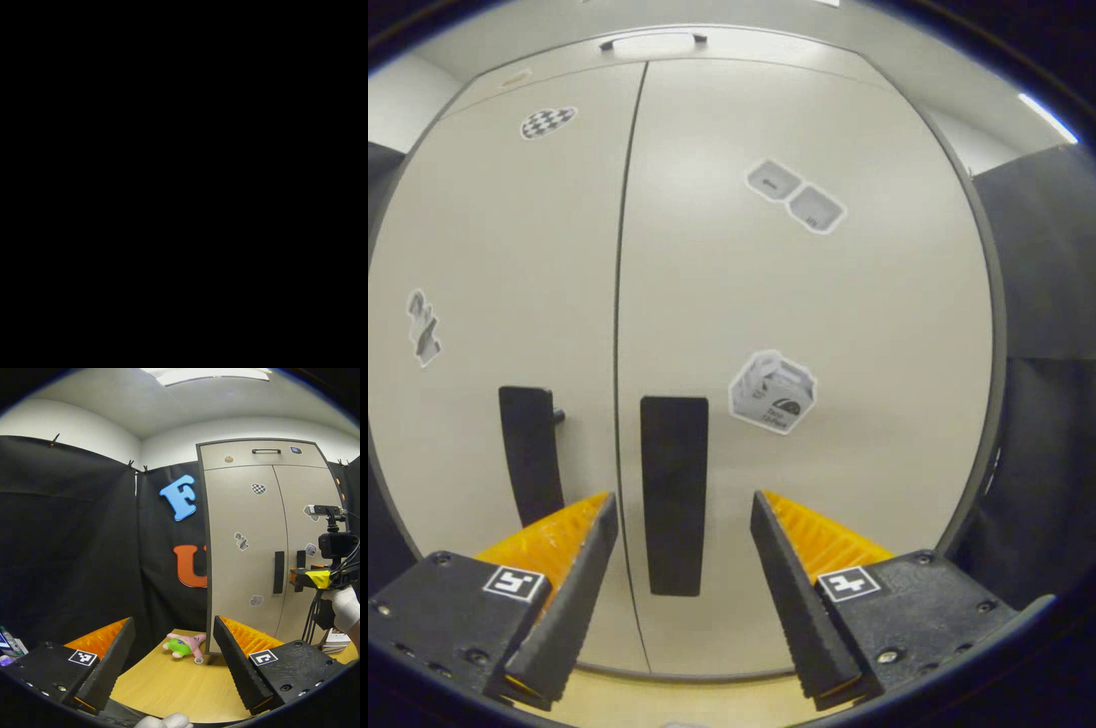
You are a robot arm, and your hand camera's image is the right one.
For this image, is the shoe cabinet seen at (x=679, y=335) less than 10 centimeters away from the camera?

no

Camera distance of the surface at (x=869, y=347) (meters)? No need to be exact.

0.18 meters

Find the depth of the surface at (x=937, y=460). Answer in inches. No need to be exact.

7 inches

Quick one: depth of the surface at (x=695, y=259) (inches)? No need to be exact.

7 inches

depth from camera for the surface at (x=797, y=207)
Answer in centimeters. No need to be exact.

17 centimeters

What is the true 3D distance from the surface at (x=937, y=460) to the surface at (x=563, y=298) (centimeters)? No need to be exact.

27 centimeters

